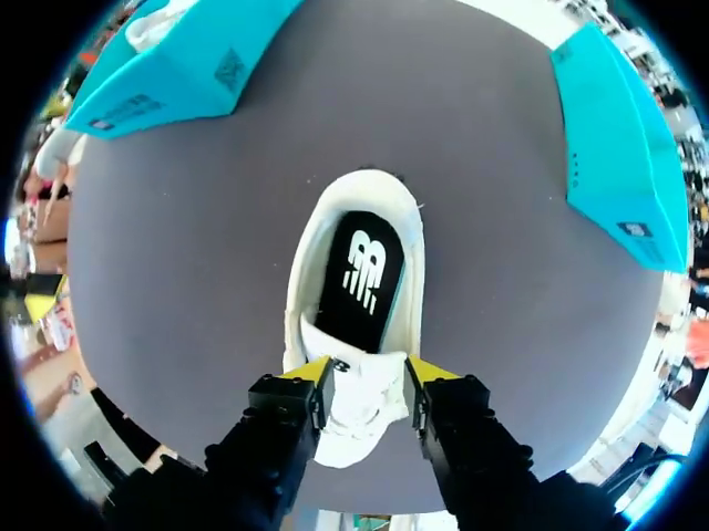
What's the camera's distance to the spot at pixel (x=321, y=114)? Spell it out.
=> nineteen centimetres
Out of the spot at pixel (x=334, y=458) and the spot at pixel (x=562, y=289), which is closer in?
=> the spot at pixel (x=334, y=458)
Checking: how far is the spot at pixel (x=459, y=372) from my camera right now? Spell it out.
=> twenty-three centimetres
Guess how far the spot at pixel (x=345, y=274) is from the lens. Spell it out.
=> eighteen centimetres
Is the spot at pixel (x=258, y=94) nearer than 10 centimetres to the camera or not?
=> no
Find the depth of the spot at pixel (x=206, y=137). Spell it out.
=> eighteen centimetres
